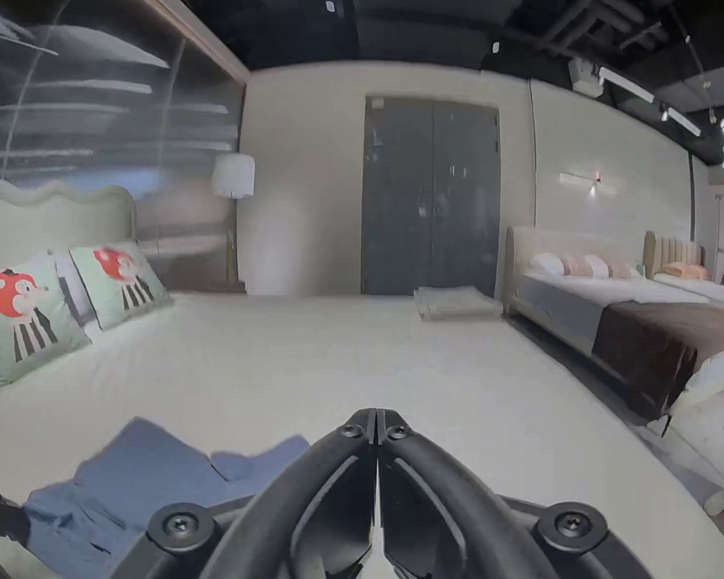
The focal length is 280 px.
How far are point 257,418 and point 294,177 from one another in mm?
2693

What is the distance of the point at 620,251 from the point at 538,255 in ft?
4.44

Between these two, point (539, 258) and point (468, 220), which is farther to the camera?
point (468, 220)

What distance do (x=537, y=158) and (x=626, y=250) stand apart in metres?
1.64

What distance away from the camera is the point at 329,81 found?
247.0 cm

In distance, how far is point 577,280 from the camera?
1896 millimetres

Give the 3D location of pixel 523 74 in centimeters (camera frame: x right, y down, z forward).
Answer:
(184.2, -257.1, 227.1)

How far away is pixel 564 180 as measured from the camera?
8.067 feet

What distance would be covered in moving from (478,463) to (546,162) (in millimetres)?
3284

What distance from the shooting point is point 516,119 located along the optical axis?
2.40m

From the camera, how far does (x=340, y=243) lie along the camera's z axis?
9.187 ft

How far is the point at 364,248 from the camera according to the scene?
279.9 centimetres

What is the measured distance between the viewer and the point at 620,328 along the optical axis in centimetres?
106.1

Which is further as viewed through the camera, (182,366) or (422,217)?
(422,217)

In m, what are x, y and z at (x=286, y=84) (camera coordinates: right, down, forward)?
(-0.880, -2.259, 2.498)

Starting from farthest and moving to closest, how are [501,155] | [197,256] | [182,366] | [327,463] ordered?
[501,155] > [197,256] > [182,366] > [327,463]

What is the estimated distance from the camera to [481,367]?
0.60 metres

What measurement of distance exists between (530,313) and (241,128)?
3.52m

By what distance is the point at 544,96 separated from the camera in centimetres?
227.5

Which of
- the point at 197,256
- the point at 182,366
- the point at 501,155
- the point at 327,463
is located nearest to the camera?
the point at 327,463

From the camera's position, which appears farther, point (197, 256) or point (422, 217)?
point (422, 217)

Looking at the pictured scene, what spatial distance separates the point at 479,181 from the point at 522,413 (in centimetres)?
271.3

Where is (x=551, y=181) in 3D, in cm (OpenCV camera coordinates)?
(209.1, -122.6, 248.1)
